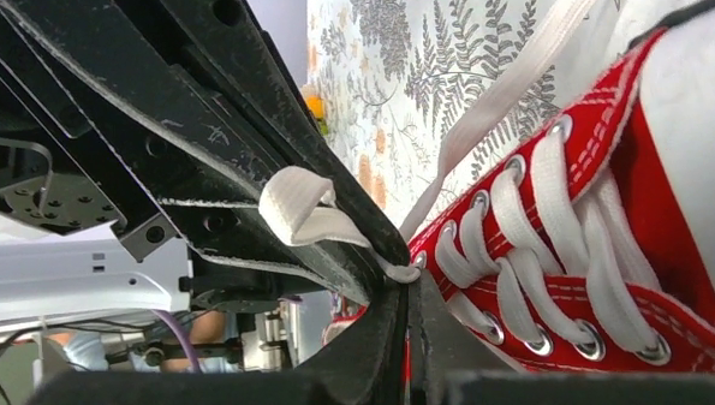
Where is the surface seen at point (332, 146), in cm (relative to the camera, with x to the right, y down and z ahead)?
(-2.5, -5.8, 54.1)

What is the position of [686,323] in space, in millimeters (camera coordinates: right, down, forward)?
(55, 20, 81)

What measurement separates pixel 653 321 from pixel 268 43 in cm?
11.9

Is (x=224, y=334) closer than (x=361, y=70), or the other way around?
(x=361, y=70)

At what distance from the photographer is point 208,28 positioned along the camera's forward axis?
14.0cm

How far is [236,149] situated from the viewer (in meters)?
0.13

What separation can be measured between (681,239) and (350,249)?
0.07 metres

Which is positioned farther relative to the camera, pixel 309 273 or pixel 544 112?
pixel 544 112

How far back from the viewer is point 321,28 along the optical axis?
0.54 meters

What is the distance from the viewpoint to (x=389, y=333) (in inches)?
3.70

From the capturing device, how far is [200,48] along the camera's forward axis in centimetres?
13.9

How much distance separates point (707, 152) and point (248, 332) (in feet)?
5.09

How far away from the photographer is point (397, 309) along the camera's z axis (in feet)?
0.35

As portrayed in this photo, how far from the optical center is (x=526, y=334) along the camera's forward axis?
0.12 m

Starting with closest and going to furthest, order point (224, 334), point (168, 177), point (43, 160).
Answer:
point (168, 177), point (43, 160), point (224, 334)

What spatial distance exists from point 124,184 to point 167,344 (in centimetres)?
76.9

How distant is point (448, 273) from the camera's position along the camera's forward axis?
0.480 ft

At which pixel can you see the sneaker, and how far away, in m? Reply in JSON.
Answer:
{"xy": [678, 221], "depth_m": 0.082}
